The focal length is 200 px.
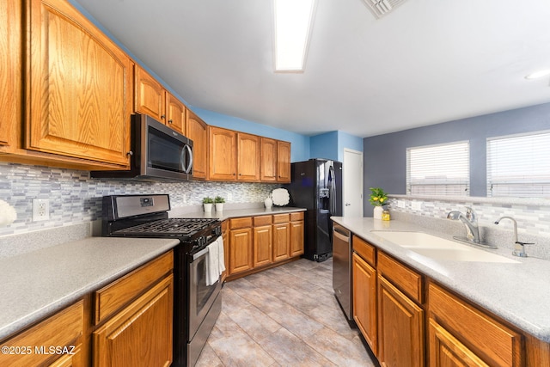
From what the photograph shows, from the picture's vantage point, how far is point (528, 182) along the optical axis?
3033 mm

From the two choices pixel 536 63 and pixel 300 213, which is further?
pixel 300 213

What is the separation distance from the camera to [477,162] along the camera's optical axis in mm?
3434

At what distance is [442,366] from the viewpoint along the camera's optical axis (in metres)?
0.81

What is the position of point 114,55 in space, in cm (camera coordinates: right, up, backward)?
(-96, 77, -121)

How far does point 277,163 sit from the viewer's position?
11.7ft

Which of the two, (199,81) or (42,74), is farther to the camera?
(199,81)

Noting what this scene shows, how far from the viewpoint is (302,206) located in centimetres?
358

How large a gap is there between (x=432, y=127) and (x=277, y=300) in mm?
4218

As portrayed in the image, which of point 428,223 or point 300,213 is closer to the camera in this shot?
point 428,223

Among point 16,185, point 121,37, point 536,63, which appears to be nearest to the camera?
point 16,185

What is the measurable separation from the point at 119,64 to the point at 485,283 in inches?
82.9

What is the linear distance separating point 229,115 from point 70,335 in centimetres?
313

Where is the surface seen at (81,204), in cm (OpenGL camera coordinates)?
(-130, -14, -135)

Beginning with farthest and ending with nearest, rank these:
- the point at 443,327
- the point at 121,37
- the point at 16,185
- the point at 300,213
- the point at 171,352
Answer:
the point at 300,213 → the point at 121,37 → the point at 171,352 → the point at 16,185 → the point at 443,327

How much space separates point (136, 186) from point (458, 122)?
5046 millimetres

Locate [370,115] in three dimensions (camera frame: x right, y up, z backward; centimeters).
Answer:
(163, 115, -343)

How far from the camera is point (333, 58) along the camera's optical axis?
1.88 meters

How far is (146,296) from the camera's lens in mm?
1043

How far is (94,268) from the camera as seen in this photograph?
0.85m

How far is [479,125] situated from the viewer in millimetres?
3418

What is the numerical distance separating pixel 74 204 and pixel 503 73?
4046mm

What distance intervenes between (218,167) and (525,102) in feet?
14.7
